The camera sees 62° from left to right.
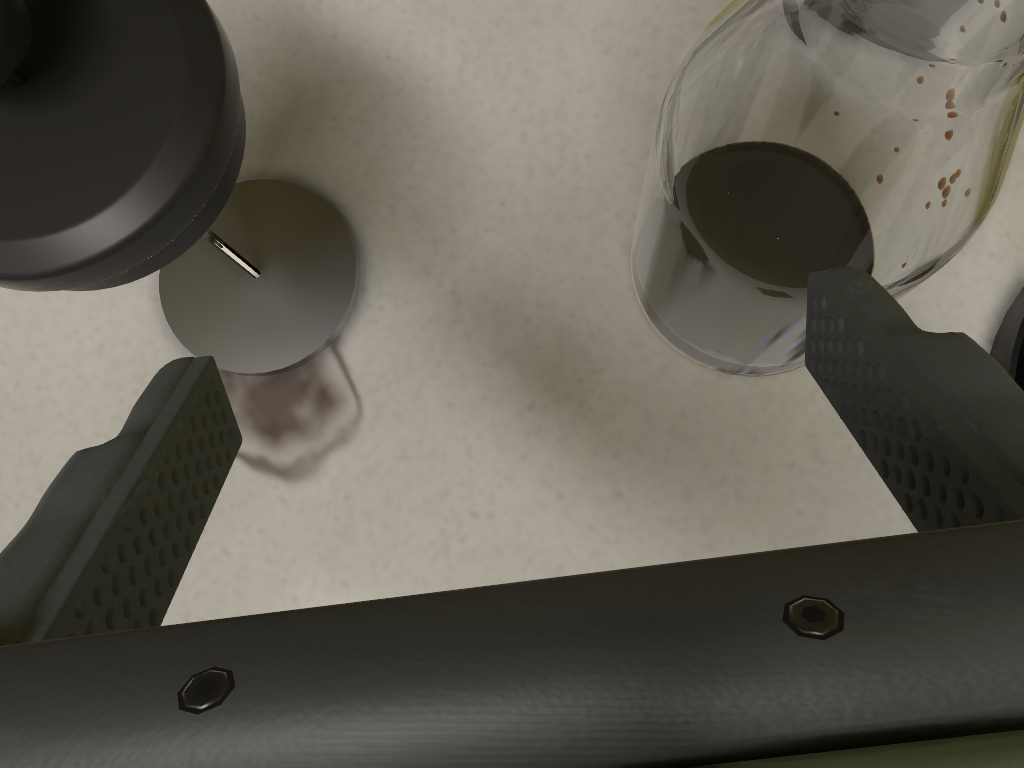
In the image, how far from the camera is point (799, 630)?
0.224ft

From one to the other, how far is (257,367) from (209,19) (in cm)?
17.1

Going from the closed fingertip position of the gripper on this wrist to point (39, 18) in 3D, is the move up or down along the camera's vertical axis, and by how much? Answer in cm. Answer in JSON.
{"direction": "up", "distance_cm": 8.7}

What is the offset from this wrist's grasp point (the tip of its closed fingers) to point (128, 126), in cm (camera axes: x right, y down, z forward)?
(-9.3, -5.8, 4.4)

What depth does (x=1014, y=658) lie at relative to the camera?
0.207 ft

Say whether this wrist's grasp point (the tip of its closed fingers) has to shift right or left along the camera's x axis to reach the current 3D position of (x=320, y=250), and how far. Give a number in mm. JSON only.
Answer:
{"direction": "left", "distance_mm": 83}

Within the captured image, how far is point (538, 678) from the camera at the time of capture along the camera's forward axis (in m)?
0.07

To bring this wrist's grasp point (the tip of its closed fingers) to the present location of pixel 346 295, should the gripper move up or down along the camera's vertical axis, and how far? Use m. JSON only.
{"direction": "up", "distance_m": 0.033}

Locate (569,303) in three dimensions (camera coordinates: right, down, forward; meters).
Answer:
(0.025, -0.034, 0.365)

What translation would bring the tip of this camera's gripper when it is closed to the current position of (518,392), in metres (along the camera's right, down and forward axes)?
(0.003, 0.008, 0.196)

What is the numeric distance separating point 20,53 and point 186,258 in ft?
0.61

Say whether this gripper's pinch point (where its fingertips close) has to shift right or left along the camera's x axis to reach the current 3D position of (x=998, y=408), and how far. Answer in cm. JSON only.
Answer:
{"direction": "right", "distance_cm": 6.3}

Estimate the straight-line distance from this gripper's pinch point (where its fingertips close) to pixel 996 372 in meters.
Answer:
0.08

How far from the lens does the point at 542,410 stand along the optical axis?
358mm

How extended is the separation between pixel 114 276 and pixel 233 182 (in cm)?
4.1

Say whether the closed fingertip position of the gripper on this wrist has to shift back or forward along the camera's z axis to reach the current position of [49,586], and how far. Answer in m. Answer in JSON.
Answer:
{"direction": "back", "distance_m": 0.056}

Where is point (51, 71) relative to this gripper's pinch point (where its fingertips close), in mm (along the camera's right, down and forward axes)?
(-113, -72, 47)

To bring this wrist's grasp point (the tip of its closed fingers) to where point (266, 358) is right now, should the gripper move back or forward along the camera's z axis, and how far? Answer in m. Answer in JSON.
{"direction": "forward", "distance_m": 0.198}

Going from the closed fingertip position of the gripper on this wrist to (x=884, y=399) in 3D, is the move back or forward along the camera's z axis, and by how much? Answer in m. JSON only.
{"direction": "back", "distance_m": 0.038}

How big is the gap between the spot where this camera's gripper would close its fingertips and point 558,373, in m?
0.20
